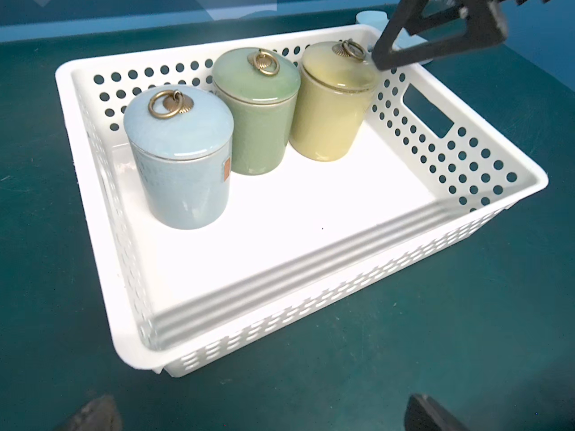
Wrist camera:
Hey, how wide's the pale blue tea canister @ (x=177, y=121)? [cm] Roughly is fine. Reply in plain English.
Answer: The real width of the pale blue tea canister @ (x=177, y=121) is roughly 7 centimeters.
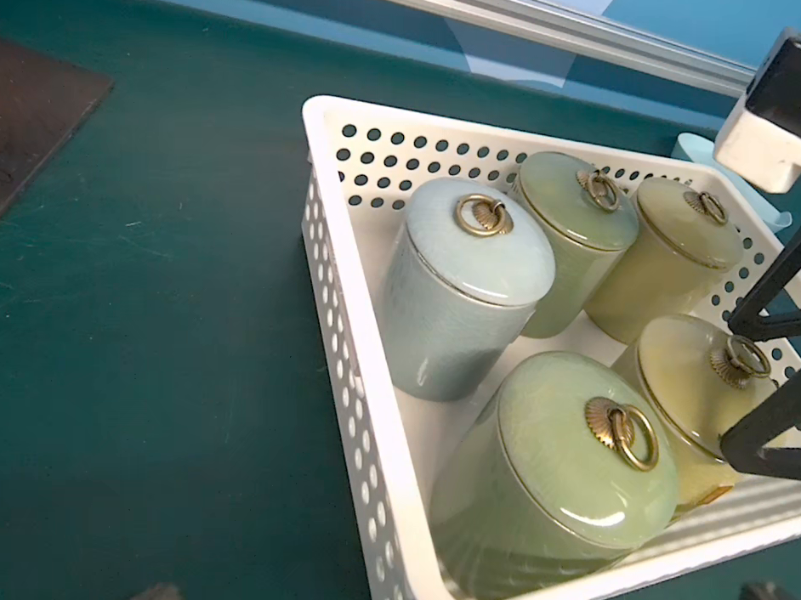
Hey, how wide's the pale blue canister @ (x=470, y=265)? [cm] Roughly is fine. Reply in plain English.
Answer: The real width of the pale blue canister @ (x=470, y=265) is roughly 7 centimeters.
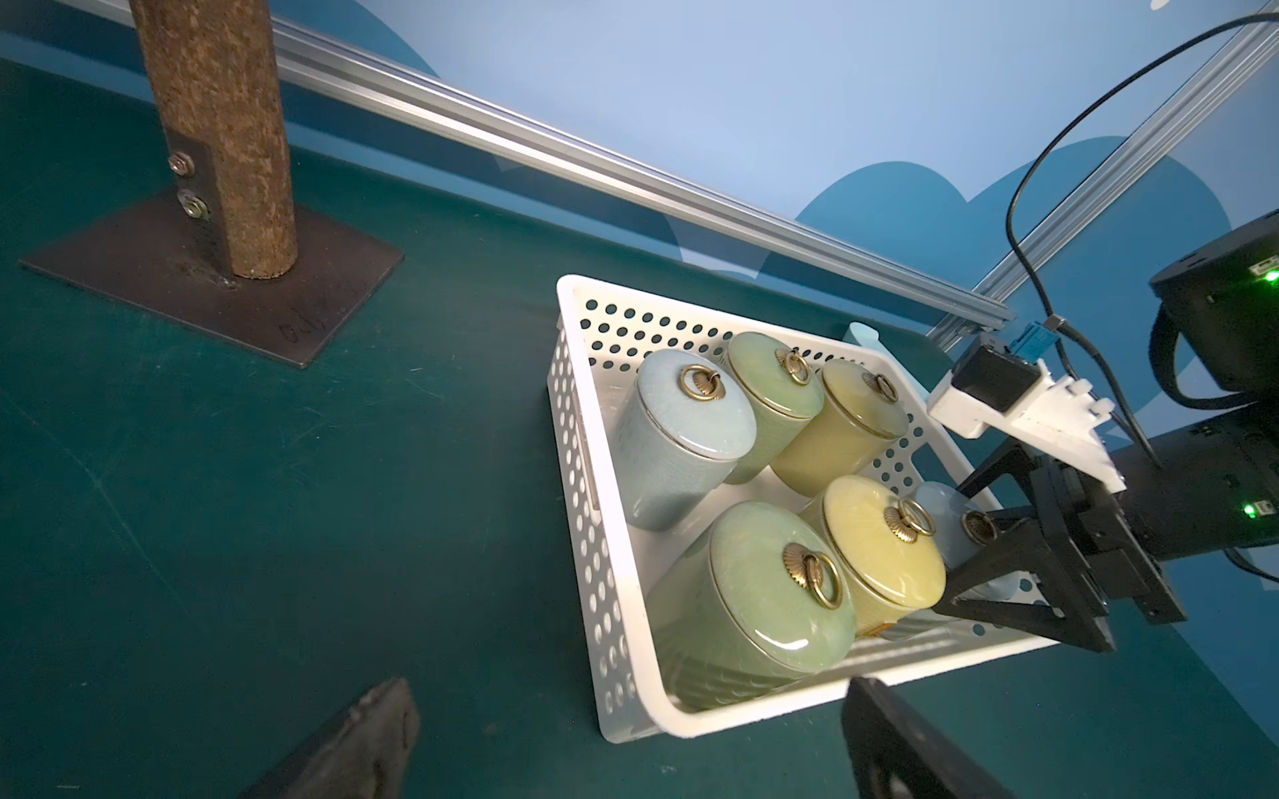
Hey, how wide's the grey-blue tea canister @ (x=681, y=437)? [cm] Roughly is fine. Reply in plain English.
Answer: The real width of the grey-blue tea canister @ (x=681, y=437) is roughly 7 centimeters.
